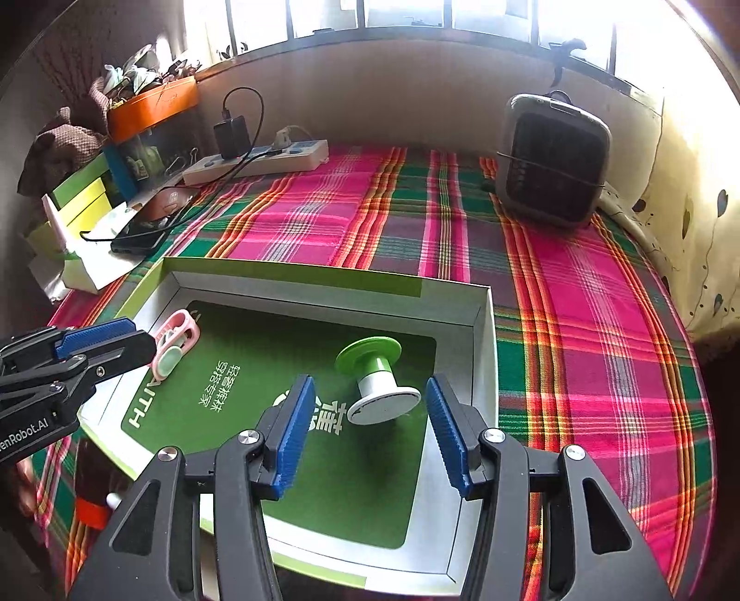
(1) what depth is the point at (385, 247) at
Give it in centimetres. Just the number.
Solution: 23.0
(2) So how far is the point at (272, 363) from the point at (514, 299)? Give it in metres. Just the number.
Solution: 0.170
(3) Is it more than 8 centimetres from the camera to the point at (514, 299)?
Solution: yes
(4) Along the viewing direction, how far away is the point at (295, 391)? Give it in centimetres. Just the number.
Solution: 10.4
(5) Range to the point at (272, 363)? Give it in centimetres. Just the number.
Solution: 16.1
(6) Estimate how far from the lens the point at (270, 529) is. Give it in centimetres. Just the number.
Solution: 10.0
